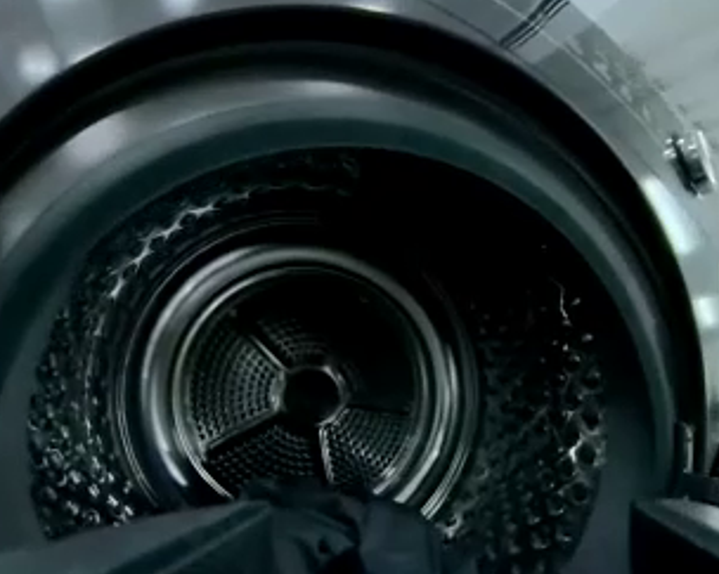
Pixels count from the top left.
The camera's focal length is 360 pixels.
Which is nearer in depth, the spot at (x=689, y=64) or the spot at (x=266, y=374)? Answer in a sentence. The nearer one is the spot at (x=266, y=374).
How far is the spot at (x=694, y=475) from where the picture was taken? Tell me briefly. Looks like 15.8 centimetres.
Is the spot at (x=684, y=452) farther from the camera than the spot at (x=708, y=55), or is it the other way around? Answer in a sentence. The spot at (x=708, y=55) lies farther out.
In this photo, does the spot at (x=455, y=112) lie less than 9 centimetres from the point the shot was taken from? no
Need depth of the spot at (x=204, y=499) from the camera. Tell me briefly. 49.1 centimetres from the camera.
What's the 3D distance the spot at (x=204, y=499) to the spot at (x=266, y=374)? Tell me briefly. 21.5 centimetres or so.
